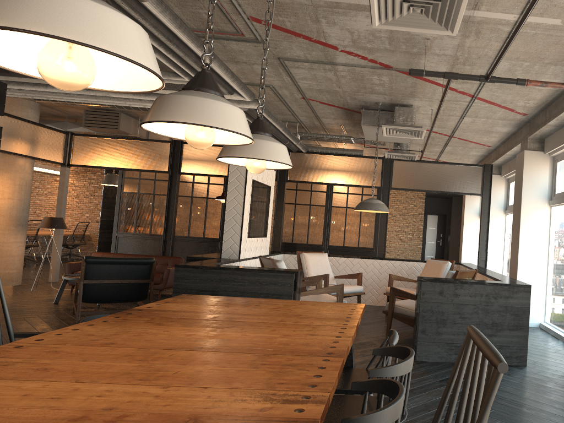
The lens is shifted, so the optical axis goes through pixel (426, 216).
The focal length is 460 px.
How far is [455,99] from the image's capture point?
6103mm

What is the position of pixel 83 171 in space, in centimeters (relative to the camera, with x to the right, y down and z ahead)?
(-973, -128, 1297)

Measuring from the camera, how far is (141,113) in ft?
26.6

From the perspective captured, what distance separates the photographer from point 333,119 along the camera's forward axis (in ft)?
25.0

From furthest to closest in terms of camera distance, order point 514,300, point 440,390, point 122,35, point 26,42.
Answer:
point 514,300, point 440,390, point 26,42, point 122,35

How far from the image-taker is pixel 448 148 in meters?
9.51

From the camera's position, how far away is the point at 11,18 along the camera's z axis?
2.60 ft

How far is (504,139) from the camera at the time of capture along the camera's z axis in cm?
831

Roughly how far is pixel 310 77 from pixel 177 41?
1.91 metres

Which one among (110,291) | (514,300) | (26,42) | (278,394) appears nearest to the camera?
(26,42)

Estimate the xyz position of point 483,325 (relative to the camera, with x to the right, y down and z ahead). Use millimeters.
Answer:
(572, 1109, 4656)

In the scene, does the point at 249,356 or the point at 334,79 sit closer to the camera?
the point at 249,356

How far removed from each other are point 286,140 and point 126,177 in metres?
4.22

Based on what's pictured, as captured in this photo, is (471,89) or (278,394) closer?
(278,394)

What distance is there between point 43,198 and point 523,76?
559 inches

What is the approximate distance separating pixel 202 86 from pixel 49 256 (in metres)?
15.0

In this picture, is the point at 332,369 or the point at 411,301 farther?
the point at 411,301

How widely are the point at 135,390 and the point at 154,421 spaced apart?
0.24 m

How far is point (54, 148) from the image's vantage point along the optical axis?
8.12 m

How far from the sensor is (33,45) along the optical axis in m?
1.03

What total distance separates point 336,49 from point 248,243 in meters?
2.77

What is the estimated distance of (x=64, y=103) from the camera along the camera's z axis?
6308 mm

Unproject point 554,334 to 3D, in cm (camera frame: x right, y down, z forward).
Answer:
(176, 162, 629)
